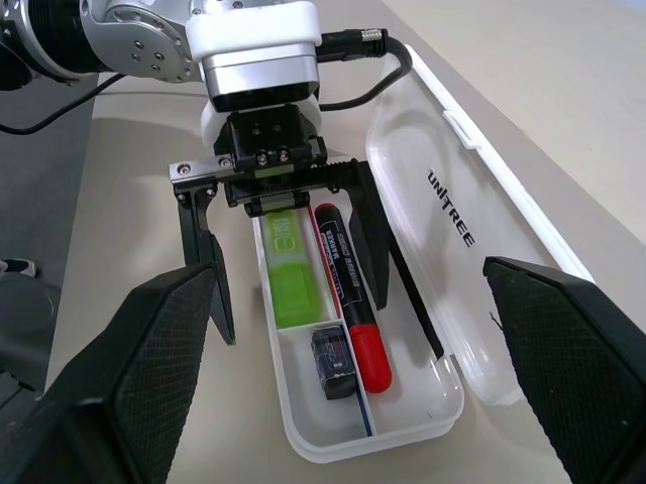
<question>Camera-to-small dark cylinder at [333, 361] range?</question>
<answer>7.6 inches.</answer>
<question>Estimate the true distance between the point at [296, 190] and the point at [414, 147].</question>
<answer>3.1 inches.</answer>
<question>the depth at the lime-green highlighter at [290, 266]?</question>
<answer>9.0 inches.</answer>
<question>Taking the point at [302, 66] as the reference, how far behind it is the red marker at [350, 292] in depth?</question>
<answer>2.8 inches.</answer>
<question>Order the white pencil case at [403, 432] and the point at [414, 147] by distance to the camera: which is closest?</question>
<answer>The white pencil case at [403, 432].</answer>
<question>Distance of the point at [597, 427] from the lens?</question>
<answer>2.5 inches.</answer>
